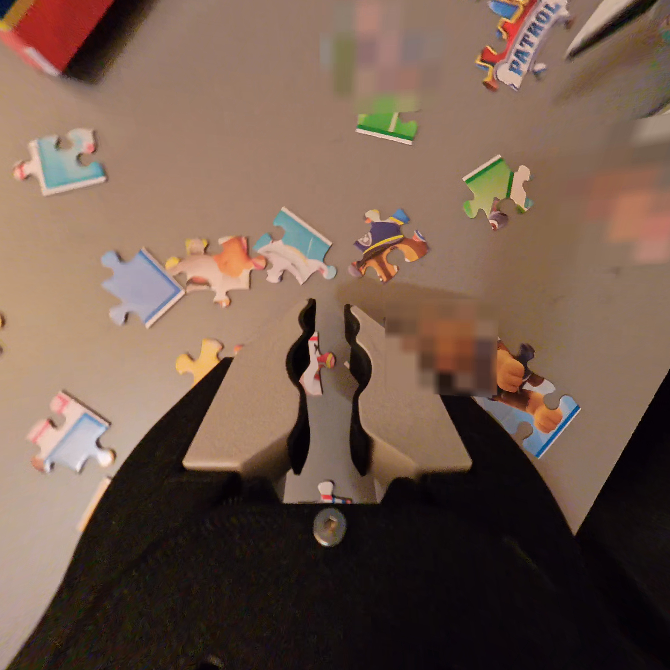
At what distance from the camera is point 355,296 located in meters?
0.177

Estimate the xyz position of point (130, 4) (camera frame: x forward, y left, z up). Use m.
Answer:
(0.176, 0.128, 0.207)

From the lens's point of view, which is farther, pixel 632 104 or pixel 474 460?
pixel 632 104

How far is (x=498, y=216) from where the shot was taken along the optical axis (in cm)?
18.1

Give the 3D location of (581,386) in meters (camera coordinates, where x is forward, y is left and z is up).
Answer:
(0.180, -0.158, -0.033)

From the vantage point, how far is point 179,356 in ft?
0.560

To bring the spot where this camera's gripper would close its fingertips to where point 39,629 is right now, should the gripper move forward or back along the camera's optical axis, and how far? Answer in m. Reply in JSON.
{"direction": "back", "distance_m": 0.110}

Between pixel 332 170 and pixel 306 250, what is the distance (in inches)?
2.12

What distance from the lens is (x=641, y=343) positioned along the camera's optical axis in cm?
18.2

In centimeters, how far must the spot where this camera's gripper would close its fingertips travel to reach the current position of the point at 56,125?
20.6

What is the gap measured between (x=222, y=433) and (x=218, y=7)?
0.259 meters

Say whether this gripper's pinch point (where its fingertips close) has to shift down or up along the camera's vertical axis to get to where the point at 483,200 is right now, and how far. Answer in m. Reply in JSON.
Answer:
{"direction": "up", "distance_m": 0.072}

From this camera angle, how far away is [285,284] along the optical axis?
0.576 feet

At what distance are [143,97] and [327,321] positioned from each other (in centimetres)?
18.0

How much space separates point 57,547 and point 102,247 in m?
0.178

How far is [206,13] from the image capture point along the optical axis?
177mm

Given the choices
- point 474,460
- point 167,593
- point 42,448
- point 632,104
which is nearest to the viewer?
point 167,593

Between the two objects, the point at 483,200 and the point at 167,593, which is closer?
the point at 167,593

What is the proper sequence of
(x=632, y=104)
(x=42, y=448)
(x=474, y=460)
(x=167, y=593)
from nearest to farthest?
(x=167, y=593) < (x=474, y=460) < (x=42, y=448) < (x=632, y=104)

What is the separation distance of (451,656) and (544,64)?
293 mm

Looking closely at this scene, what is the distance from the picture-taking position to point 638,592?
0.181m

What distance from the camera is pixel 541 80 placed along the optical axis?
185 mm

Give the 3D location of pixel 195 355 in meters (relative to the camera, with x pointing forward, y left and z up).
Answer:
(0.171, 0.085, -0.012)

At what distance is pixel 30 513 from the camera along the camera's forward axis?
6.44 inches

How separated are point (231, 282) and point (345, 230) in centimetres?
7.9

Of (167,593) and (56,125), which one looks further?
(56,125)

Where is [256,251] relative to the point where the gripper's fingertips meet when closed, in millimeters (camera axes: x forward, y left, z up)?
(23, 49, 37)
